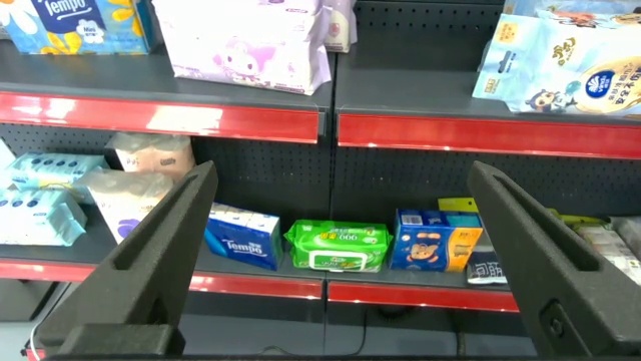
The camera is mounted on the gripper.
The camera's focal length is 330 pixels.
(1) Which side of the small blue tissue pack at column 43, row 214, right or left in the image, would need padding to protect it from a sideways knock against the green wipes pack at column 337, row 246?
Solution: Right
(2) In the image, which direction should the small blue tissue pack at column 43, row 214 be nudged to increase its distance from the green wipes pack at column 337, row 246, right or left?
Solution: Left
